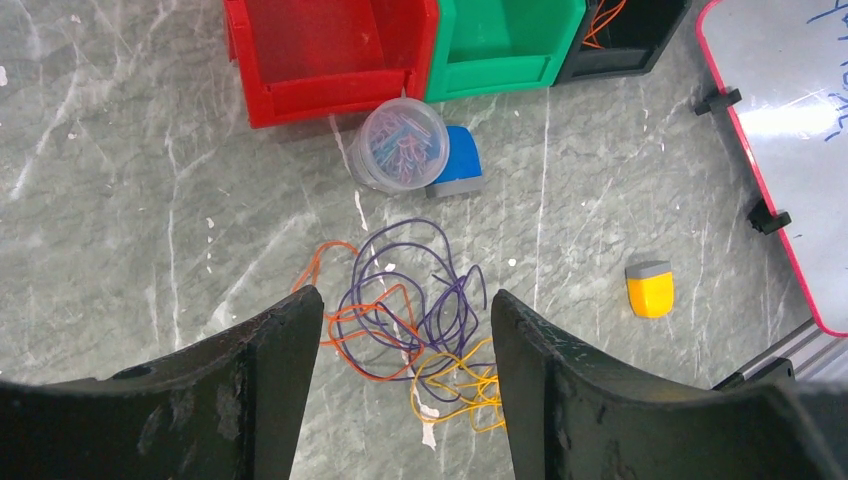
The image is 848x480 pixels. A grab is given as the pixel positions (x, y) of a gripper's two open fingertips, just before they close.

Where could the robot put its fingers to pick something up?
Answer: [[638, 254], [640, 324]]

